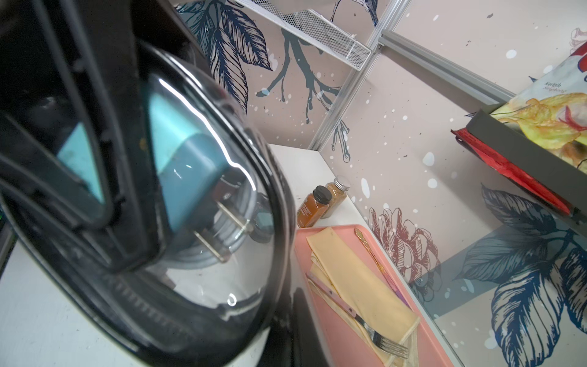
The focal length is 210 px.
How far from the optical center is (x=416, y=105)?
579 millimetres

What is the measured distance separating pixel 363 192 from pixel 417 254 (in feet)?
0.759

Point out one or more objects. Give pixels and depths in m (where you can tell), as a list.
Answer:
- case [203, 286]
- teal plug [186, 177]: 0.059 m

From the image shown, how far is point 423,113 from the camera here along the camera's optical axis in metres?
0.564

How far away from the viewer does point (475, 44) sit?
475 mm

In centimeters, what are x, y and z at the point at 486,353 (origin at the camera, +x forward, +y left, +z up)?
(44.8, -42.5, -35.0)

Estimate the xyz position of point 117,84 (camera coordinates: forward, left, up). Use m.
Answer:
(0.051, 0.043, 0.022)

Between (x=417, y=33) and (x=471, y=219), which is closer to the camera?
(x=471, y=219)

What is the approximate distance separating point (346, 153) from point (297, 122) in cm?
21.3

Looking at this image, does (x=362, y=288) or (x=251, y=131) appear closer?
(x=251, y=131)

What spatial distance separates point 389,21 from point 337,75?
19.5 cm

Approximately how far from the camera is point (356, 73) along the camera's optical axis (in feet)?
2.320

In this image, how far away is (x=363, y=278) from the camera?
1.542 feet

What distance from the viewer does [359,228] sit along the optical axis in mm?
599

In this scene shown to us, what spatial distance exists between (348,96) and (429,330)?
67.3 cm

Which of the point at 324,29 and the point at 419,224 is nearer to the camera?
the point at 324,29

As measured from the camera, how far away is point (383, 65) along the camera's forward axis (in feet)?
2.160

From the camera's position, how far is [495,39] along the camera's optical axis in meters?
0.450
